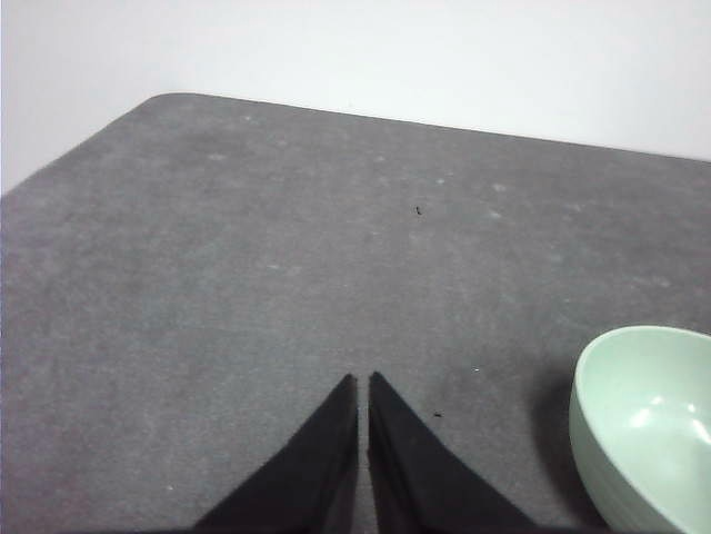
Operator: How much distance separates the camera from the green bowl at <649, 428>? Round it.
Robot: approx. 0.28 metres
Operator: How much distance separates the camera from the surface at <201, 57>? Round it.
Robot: approx. 0.68 metres
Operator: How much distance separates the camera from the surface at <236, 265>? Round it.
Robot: approx. 0.37 metres
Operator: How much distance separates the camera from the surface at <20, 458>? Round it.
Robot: approx. 0.23 metres
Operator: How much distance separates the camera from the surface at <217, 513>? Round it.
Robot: approx. 0.07 metres
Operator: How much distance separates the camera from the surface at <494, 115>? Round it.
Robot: approx. 0.71 metres
